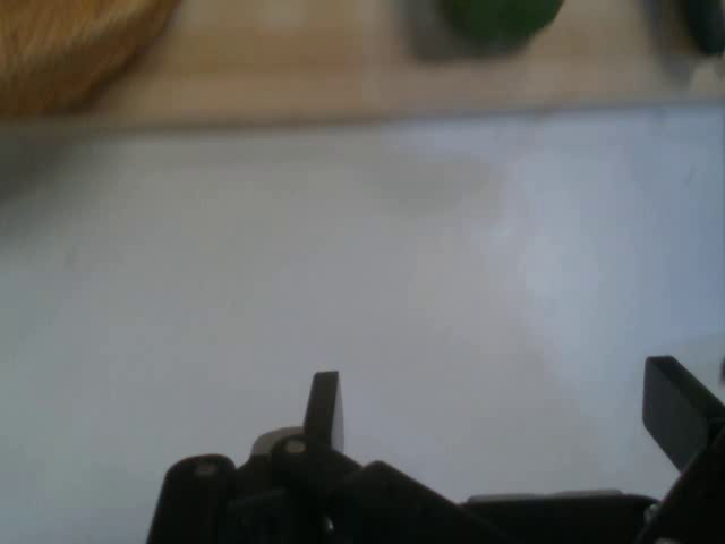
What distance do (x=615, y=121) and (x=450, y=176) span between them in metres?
0.103

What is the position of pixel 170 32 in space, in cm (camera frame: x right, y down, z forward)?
(-10.2, -12.6, 36.5)

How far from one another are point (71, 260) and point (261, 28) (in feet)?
0.518

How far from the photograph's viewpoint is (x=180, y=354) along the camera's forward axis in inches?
13.81

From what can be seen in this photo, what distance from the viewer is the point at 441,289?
14.60 inches

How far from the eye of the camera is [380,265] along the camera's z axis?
369mm

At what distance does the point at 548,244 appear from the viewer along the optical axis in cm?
38.1

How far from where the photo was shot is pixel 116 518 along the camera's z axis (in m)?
0.333

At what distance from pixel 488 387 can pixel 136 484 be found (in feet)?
0.605

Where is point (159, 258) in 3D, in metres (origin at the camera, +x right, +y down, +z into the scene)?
(-0.106, -0.006, 0.357)

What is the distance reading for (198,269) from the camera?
1.177 feet

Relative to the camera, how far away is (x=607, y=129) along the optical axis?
39.6 centimetres

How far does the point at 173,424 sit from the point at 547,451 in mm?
193

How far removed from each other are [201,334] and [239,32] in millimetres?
163

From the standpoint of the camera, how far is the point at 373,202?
0.374 meters

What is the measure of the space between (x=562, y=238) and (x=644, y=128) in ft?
0.273

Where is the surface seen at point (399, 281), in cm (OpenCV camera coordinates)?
(1.9, 0.6, 36.9)

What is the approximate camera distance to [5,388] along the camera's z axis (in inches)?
13.35
